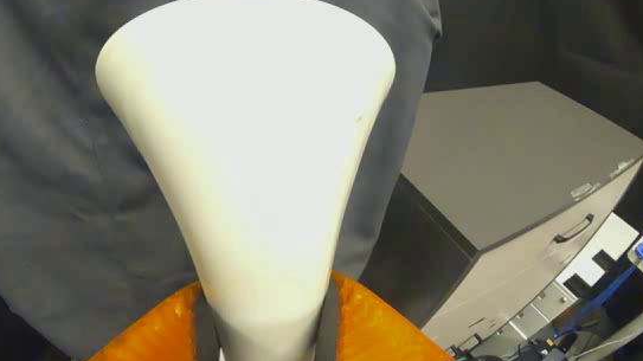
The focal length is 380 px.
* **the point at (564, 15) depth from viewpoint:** 101.8 cm
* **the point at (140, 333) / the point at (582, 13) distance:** 146.2 cm
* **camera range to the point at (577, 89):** 111.6 cm
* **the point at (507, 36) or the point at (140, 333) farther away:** the point at (507, 36)
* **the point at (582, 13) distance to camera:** 96.0 cm
